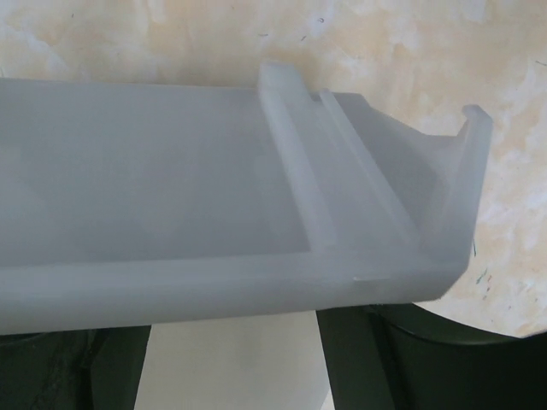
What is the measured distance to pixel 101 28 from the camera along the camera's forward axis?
15.8 cm

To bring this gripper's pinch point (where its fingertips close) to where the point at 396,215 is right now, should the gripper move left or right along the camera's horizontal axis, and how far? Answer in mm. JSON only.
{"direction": "right", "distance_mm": 46}

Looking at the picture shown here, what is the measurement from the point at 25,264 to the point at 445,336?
86mm

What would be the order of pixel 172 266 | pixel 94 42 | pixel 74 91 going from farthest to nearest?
pixel 94 42
pixel 74 91
pixel 172 266

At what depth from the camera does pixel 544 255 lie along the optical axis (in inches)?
9.07

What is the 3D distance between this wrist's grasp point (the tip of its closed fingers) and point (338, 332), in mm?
53

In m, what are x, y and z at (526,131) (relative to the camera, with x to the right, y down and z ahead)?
(0.140, -0.041, 0.214)

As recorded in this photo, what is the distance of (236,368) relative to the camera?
197 millimetres

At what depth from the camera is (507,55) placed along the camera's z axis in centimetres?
20.5

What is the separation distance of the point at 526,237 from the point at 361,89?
134 millimetres

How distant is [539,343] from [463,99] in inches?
7.43

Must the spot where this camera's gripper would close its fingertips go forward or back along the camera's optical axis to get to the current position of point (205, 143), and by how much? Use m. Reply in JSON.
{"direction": "back", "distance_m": 0.035}

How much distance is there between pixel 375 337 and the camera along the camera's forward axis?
0.082 metres

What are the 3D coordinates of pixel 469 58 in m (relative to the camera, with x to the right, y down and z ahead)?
(0.102, -0.077, 0.200)

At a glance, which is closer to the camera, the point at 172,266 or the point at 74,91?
the point at 172,266

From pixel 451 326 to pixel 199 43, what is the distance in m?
0.152

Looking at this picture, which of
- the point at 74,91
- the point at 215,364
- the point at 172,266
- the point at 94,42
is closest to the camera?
the point at 172,266

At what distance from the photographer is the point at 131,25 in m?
0.161

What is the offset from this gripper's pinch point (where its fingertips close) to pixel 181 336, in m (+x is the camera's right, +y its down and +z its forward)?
(-0.033, 0.046, 0.039)

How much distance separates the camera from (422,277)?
0.284 ft

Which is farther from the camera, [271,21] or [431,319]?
[271,21]

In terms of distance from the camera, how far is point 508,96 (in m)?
0.208

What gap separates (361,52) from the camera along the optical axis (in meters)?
0.186

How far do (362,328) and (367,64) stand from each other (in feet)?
0.465

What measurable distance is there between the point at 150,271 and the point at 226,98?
7.8 cm

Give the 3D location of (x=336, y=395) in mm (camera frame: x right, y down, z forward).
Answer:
(19, 59, 115)

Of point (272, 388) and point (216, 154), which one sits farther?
point (272, 388)
